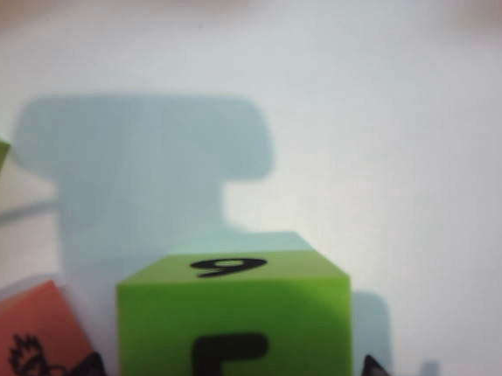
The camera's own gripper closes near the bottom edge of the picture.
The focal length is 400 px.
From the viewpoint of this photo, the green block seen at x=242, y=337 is 8.4 cm away.
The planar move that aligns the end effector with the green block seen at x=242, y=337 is 0.4 cm right and 1.5 cm up.
